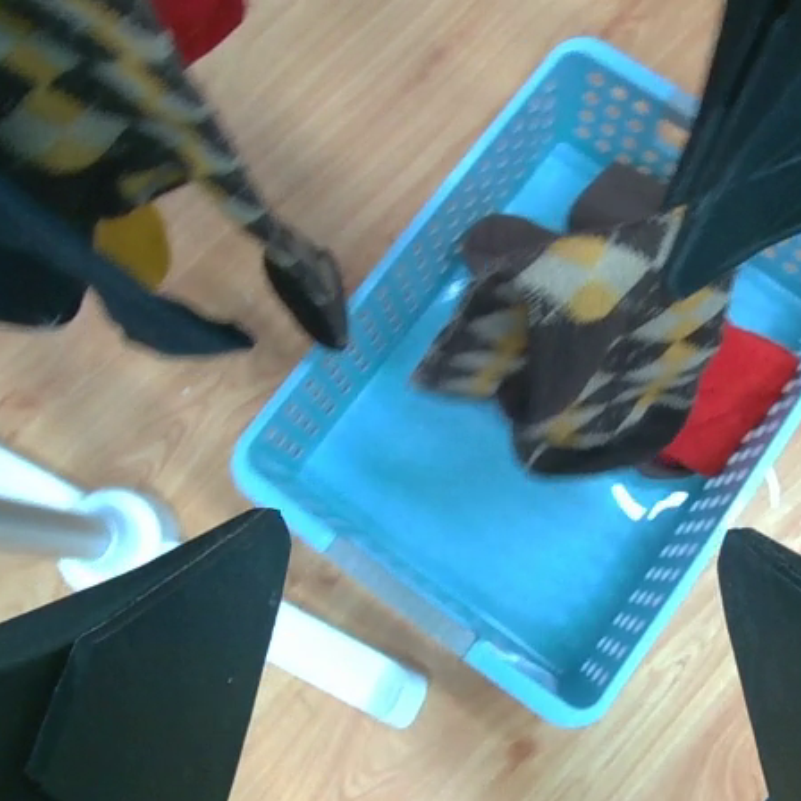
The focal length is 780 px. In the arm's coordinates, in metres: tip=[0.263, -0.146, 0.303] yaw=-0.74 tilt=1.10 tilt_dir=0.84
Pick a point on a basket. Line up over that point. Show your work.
Basket: at (539, 567)
Spot straight below the gripper: (500, 588)
Offset right in the picture ≈ 0.021 m
Offset up in the picture ≈ 0.012 m
Picture right, in the arm's axes = (cos(yaw), sin(yaw)) = (cos(-0.74), sin(-0.74)) = (0.738, -0.674)
Picture up, in the arm's axes = (-sin(yaw), cos(yaw)) = (0.674, 0.738)
Move = offset right * picture right + offset up * picture up = 0.021 * (0.738, -0.674) + 0.012 * (0.674, 0.738) = (0.024, -0.005) m
Goal = tip + move = (0.263, -0.146) + (0.024, -0.005) = (0.287, -0.151) m
Distance to move = sqrt(0.024^2 + (-0.005)^2) = 0.025 m
Lined up before the move (within 0.02 m)? 0.025 >= 0.02, so no
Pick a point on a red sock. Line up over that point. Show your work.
Red sock: at (750, 370)
Spot straight below the gripper: (500, 588)
Offset right in the picture ≈ 0.125 m
Offset up in the picture ≈ 0.110 m
Picture right, in the arm's axes = (cos(yaw), sin(yaw)) = (cos(-0.74), sin(-0.74)) = (0.738, -0.674)
Picture up, in the arm's axes = (-sin(yaw), cos(yaw)) = (0.674, 0.738)
Move = offset right * picture right + offset up * picture up = 0.125 * (0.738, -0.674) + 0.110 * (0.674, 0.738) = (0.166, -0.003) m
Goal = tip + move = (0.263, -0.146) + (0.166, -0.003) = (0.429, -0.149) m
Distance to move = sqrt(0.166^2 + (-0.003)^2) = 0.166 m
Lined up before the move (within 0.02 m)? 0.166 >= 0.02, so no
